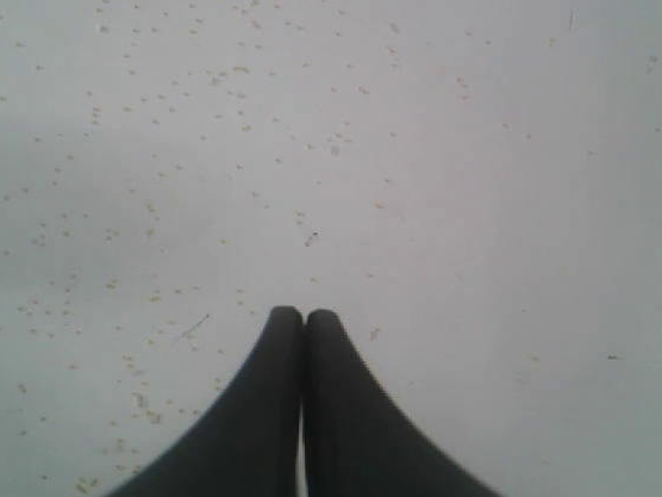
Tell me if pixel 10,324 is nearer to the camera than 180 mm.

No.

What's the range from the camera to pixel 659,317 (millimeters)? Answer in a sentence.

From where the picture was taken, pixel 659,317 is about 271 mm away.

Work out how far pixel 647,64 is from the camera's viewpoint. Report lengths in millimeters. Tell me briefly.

The camera depth at pixel 647,64 is 284 mm.

